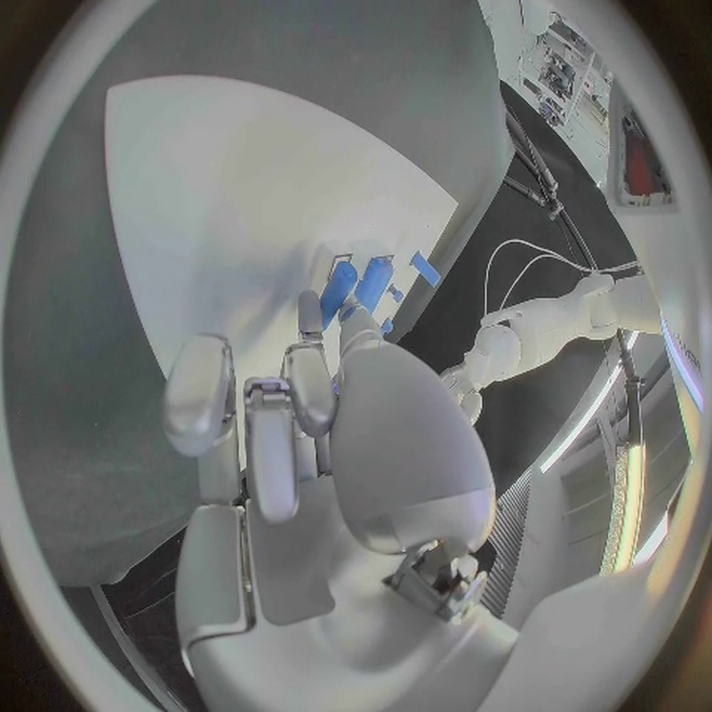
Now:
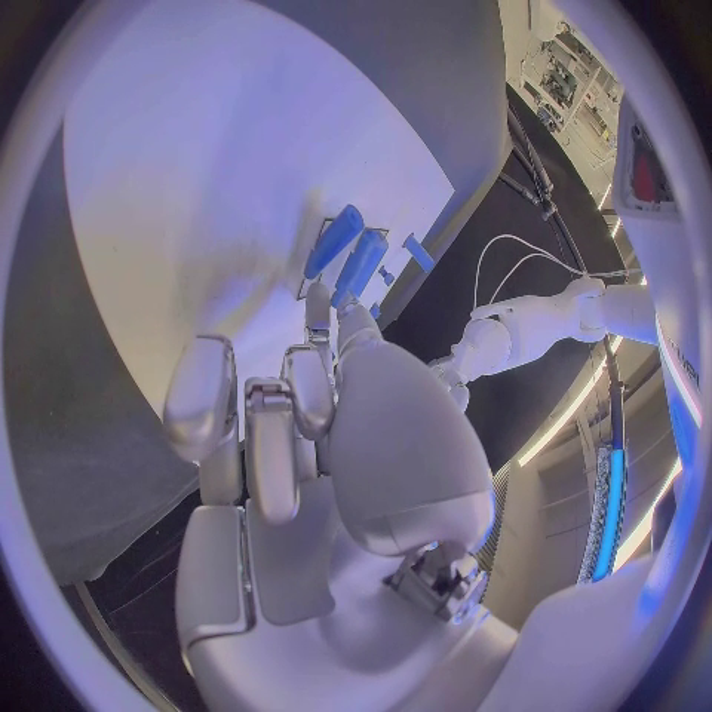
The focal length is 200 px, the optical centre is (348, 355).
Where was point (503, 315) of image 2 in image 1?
[513, 320]
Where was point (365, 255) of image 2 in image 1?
[373, 280]
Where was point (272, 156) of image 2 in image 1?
[285, 208]
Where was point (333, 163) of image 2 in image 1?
[338, 205]
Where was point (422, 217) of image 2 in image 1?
[426, 235]
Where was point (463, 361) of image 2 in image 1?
[475, 368]
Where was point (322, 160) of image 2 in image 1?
[329, 204]
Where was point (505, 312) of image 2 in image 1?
[514, 317]
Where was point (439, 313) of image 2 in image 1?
[451, 324]
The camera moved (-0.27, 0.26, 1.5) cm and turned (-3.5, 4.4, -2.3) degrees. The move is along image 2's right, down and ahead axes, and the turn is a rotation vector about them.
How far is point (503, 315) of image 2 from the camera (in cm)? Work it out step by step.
Match in image 1: (513, 320)
Lens distortion: too large to triangulate
Depth ≈ 32.8 cm
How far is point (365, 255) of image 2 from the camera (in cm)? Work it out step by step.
Match in image 1: (373, 280)
Lens distortion: too large to triangulate
Depth ≈ 13.6 cm
